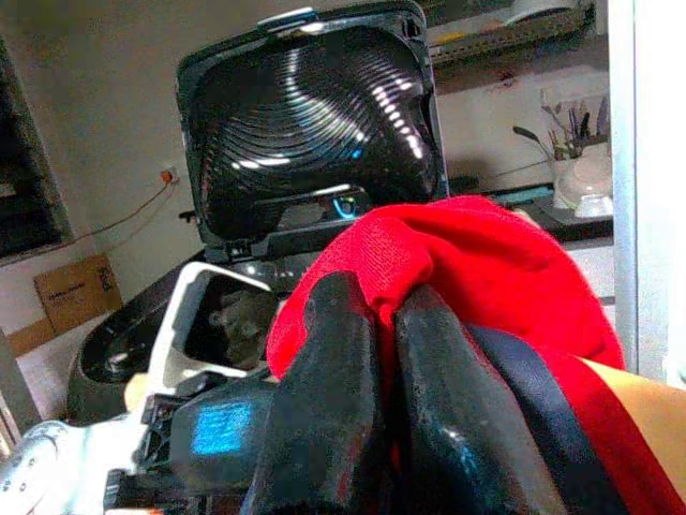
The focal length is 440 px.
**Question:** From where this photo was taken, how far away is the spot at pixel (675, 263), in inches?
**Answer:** Maybe 10.6in.

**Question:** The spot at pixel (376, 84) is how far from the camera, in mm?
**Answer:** The camera is 694mm from the spot at pixel (376, 84).

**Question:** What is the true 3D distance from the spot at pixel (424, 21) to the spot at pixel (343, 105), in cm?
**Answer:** Roughly 19.9cm in a straight line.

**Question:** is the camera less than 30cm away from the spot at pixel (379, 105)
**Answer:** No

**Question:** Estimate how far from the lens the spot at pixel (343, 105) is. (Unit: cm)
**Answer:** About 70.8cm.

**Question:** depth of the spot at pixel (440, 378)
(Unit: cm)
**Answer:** 6.2cm or so.

